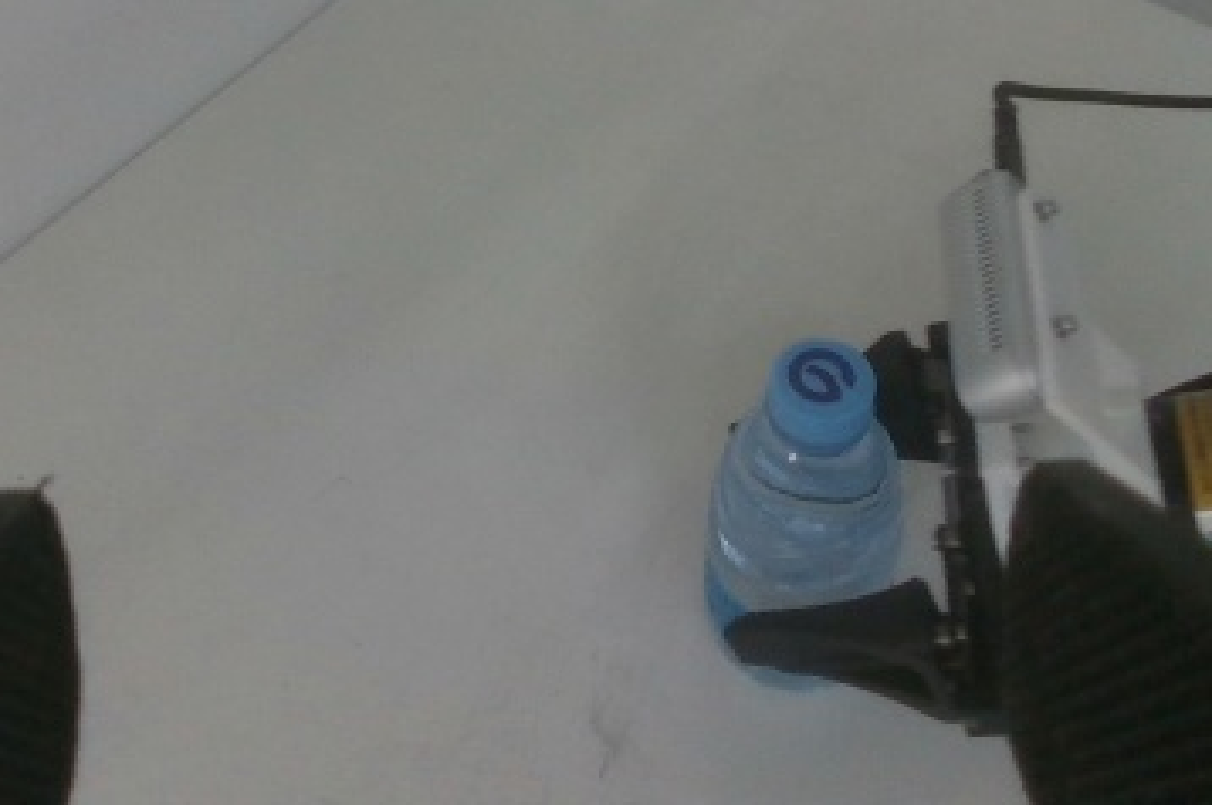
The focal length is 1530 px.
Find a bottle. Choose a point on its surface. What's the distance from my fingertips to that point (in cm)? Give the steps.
Where the fingertips would meet: pixel (552, 571), depth ≈ 11.9 cm
Bottle: pixel (807, 485), depth ≈ 48.2 cm
Forward = object depth − fingertip depth = 48.2 − 11.9 = 36.3 cm
Right of the fingertips ≈ 9.2 cm
Down from the fingertips ≈ 6.0 cm
Straight-line distance = √(forward² + right² + down²) = √(36.3² + 9.2² + 6.0²) = 37.9 cm
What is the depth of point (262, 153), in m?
0.77
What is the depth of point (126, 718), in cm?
58.3
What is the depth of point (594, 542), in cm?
61.2
